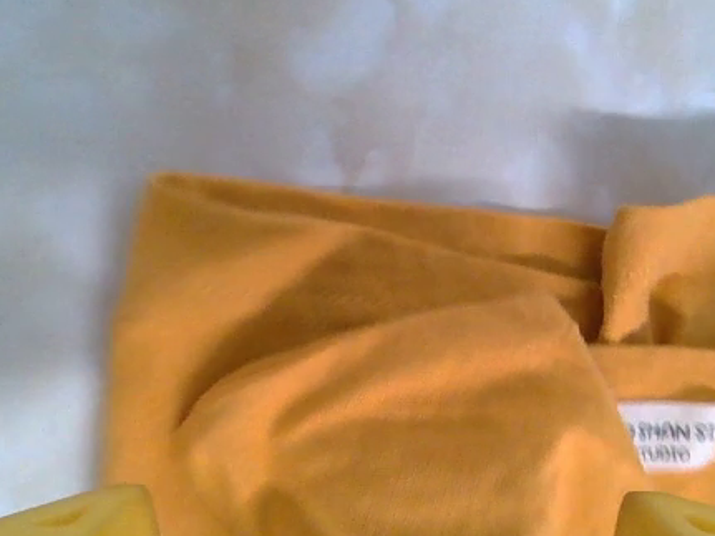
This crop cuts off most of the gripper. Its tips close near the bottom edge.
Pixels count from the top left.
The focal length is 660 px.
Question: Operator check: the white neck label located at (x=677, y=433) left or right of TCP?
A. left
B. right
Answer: B

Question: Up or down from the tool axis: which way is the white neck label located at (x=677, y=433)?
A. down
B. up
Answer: A

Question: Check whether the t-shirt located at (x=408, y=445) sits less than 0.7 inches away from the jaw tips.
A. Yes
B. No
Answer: B

